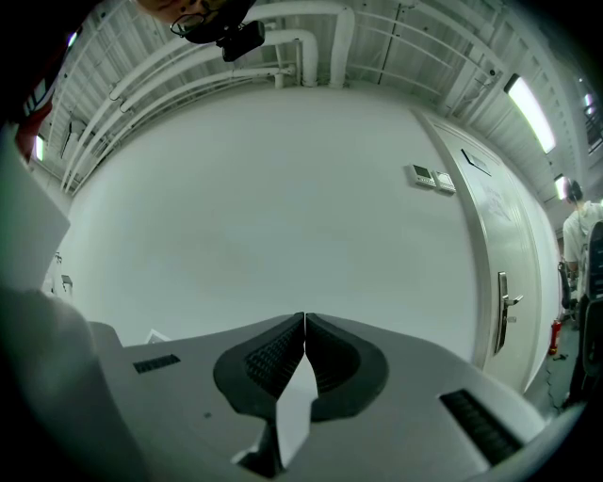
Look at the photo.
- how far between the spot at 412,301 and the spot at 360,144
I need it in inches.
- about 20.4 inches
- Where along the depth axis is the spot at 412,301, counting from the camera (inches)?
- about 10.7 inches
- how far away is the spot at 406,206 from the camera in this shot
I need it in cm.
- about 35.3 centimeters
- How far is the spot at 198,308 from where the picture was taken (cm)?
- about 26.4 centimeters
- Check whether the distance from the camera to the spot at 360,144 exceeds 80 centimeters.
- no
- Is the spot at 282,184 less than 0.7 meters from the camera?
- yes
